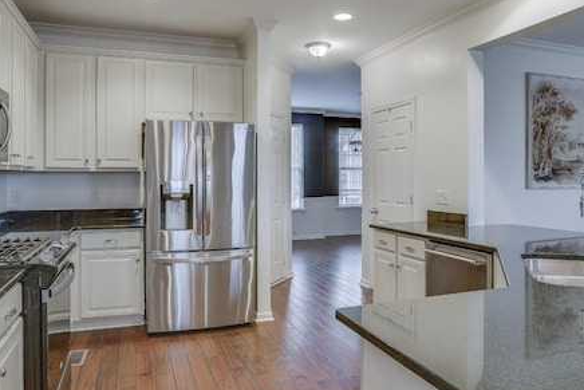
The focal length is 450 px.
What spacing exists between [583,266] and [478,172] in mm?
1435

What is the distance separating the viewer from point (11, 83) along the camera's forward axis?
293 cm

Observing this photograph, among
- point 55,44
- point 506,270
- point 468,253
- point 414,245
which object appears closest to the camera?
point 506,270

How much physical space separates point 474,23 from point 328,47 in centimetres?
160

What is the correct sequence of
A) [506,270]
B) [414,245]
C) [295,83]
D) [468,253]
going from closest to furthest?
[506,270] → [468,253] → [414,245] → [295,83]

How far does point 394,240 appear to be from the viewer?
12.0ft

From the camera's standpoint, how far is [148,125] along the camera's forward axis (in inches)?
143

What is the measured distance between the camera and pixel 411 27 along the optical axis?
3919mm

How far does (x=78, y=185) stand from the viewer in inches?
167

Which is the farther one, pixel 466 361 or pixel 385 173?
pixel 385 173

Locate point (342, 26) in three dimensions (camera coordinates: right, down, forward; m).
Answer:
(0.45, -1.51, 3.94)

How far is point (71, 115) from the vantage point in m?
3.88

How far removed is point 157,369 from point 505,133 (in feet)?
11.6

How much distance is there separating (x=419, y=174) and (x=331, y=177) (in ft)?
17.0

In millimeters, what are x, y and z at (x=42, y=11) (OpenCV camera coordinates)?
(-2046, -1505, 3627)

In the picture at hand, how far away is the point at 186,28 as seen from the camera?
4.08m

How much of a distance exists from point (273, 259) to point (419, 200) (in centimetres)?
197

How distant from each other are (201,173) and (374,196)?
202 centimetres

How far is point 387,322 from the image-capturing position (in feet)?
4.08

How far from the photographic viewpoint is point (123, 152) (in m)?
4.03

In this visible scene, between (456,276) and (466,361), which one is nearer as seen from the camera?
(466,361)

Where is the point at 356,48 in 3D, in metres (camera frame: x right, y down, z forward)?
(0.68, -1.54, 4.65)

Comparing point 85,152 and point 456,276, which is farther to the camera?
point 85,152
